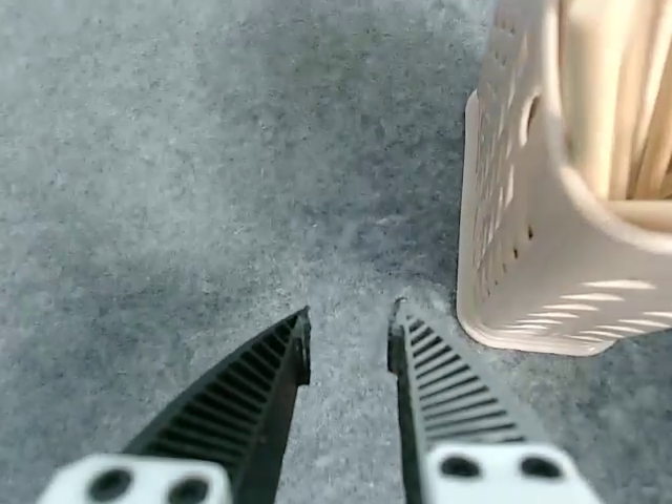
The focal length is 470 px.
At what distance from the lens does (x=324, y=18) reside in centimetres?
28.8

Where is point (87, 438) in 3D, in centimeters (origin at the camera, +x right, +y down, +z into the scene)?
(-12.1, 9.2, 23.3)

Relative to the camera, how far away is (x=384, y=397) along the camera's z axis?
0.718ft

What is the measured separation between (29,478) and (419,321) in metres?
0.223

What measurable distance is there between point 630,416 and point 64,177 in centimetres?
31.8

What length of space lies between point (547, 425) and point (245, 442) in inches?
6.53

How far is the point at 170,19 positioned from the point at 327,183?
159mm

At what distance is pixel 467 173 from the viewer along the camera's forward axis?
240 mm

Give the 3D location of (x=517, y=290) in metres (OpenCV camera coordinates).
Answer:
(0.054, 0.012, 0.141)

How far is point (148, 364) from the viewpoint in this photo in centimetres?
24.0

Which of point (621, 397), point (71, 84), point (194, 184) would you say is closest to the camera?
point (621, 397)

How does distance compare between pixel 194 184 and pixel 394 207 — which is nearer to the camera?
pixel 394 207

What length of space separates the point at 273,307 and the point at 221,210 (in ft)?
0.207

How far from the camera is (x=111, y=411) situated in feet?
0.773

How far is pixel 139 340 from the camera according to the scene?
0.245 meters

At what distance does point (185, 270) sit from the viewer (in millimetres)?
253

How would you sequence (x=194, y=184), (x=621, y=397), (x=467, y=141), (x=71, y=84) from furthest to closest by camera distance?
1. (x=71, y=84)
2. (x=194, y=184)
3. (x=467, y=141)
4. (x=621, y=397)

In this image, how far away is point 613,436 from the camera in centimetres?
20.1

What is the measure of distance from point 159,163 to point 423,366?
22.3 cm

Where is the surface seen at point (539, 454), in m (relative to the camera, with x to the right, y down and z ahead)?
(0.033, 0.033, 0.078)

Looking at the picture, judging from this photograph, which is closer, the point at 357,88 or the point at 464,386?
the point at 464,386

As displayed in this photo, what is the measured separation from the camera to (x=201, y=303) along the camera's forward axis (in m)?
0.246

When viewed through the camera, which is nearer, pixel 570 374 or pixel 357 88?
pixel 570 374
